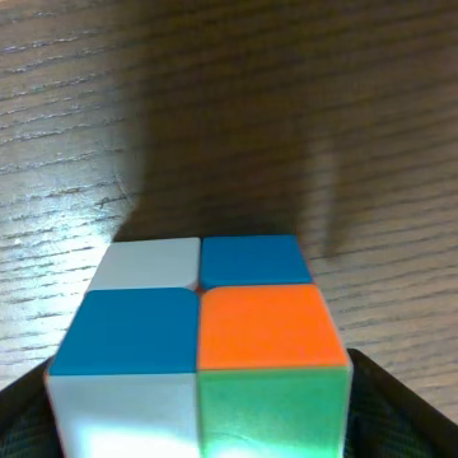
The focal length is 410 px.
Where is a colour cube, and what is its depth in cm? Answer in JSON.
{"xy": [200, 369], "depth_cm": 6.5}
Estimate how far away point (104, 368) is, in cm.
6.5
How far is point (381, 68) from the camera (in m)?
0.094
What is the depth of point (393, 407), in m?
0.068
